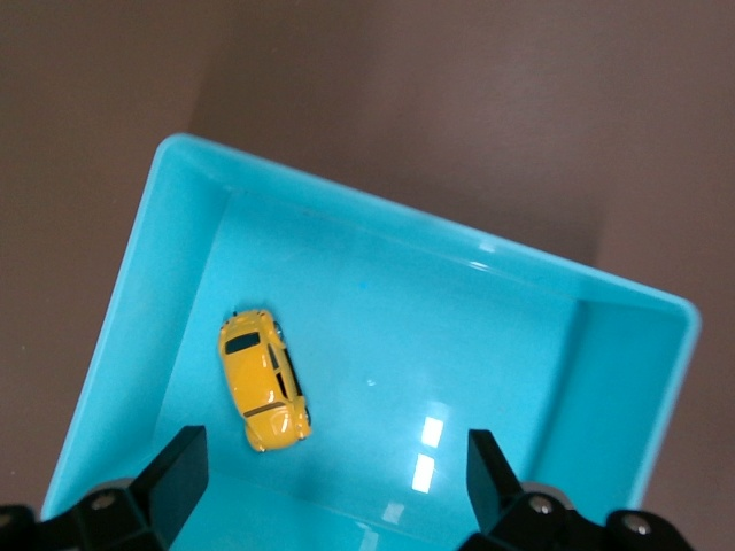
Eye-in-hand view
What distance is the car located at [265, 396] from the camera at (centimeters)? 31.3 cm
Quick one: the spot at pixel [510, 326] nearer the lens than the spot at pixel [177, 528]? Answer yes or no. No
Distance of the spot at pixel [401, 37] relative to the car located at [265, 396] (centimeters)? 28.7 cm
